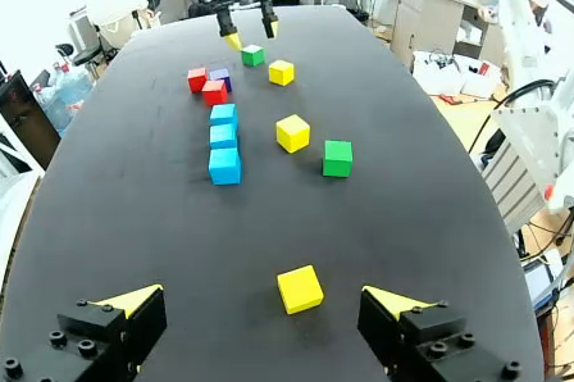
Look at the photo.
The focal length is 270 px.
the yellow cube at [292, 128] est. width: 4 centimeters
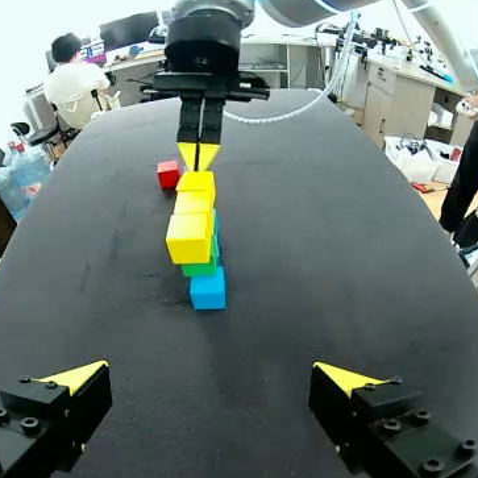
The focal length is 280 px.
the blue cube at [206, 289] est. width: 3 centimeters
